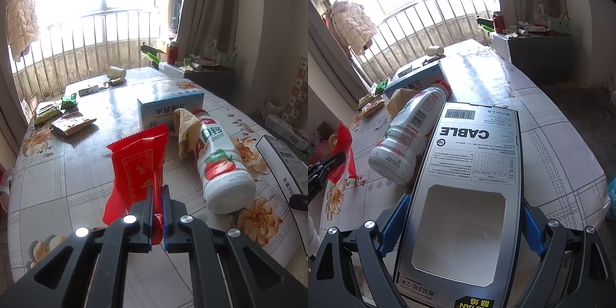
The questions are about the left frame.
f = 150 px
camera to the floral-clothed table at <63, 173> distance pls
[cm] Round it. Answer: 23 cm from the camera.
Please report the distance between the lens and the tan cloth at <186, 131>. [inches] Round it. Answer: Maybe 8 in.
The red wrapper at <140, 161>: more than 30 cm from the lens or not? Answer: no
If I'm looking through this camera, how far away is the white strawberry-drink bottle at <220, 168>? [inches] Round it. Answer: Somewhere near 6 in.
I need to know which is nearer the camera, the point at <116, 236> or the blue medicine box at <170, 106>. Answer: The closer one is the point at <116, 236>.
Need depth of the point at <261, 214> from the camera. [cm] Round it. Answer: I'd say 17 cm.
